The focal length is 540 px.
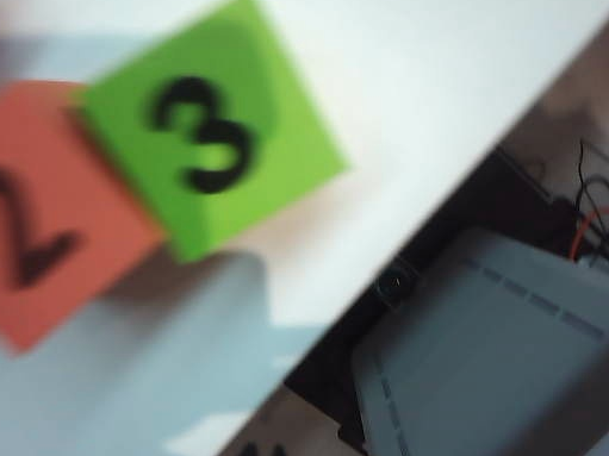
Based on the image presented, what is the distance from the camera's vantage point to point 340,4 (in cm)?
17.8

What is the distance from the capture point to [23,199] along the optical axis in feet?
0.43

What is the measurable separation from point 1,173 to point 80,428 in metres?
0.12

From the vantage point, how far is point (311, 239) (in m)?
0.20

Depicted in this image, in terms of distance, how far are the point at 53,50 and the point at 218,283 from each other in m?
0.09

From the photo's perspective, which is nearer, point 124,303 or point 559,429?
point 124,303

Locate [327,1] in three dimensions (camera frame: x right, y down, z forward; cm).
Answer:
(0.7, -7.3, 17.7)

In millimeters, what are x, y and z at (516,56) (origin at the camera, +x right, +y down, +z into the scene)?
(73, -59, 187)

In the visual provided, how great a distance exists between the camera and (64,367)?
197mm

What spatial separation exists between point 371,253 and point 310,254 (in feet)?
0.07

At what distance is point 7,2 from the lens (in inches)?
6.62

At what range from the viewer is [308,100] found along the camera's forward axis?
13.4 centimetres

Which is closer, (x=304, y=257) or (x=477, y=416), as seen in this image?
(x=304, y=257)

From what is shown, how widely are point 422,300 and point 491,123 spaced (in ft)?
2.06

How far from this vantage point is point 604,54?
94.1cm

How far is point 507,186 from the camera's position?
2.803ft

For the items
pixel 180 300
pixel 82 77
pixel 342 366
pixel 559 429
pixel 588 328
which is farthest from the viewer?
pixel 342 366

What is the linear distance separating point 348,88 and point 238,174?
6.6cm

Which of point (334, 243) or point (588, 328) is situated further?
point (588, 328)

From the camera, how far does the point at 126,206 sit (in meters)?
0.14

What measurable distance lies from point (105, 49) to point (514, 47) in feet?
0.44

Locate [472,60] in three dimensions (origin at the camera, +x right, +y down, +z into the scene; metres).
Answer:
(0.057, -0.057, 0.186)

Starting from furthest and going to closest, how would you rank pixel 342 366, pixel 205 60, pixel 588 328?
pixel 342 366, pixel 588 328, pixel 205 60
